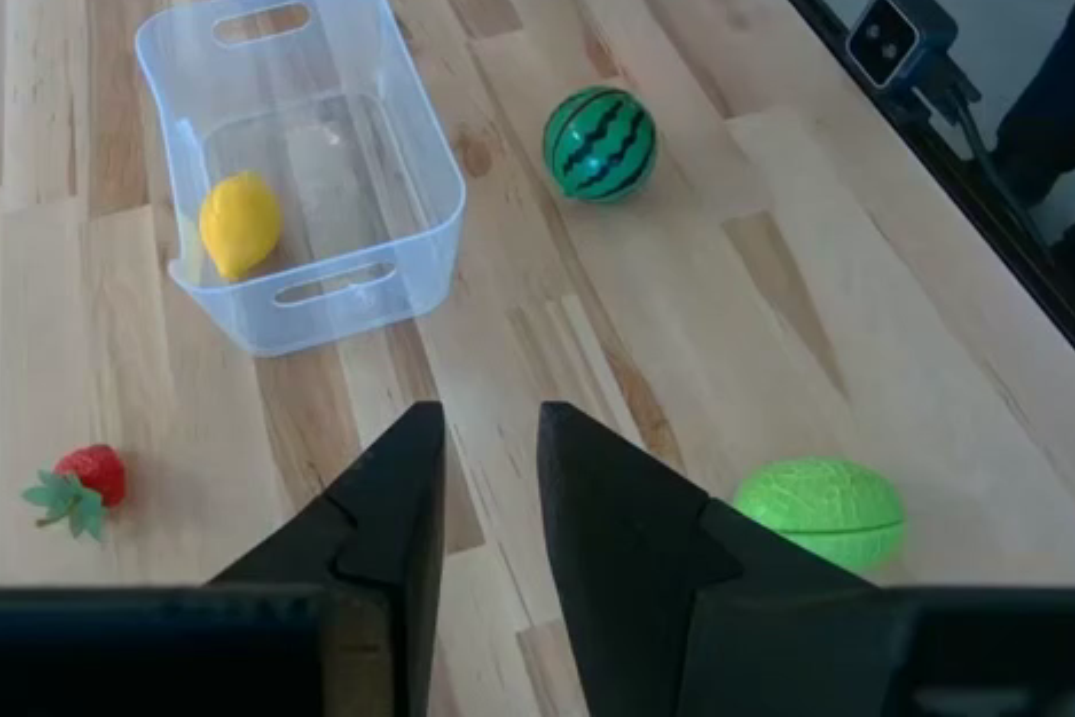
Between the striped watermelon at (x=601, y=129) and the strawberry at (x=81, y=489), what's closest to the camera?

Between the strawberry at (x=81, y=489) and the striped watermelon at (x=601, y=129), the nearer to the camera turns out to be the strawberry.

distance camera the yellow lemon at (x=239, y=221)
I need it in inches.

From the viewpoint of this photo, the yellow lemon at (x=239, y=221) is 15.5 inches away.

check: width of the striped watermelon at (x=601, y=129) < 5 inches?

yes

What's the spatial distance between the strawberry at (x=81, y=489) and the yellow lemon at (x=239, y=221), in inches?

Taking depth into account, the strawberry at (x=81, y=489) and the yellow lemon at (x=239, y=221) are 6.0 inches apart.

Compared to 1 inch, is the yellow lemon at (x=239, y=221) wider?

yes

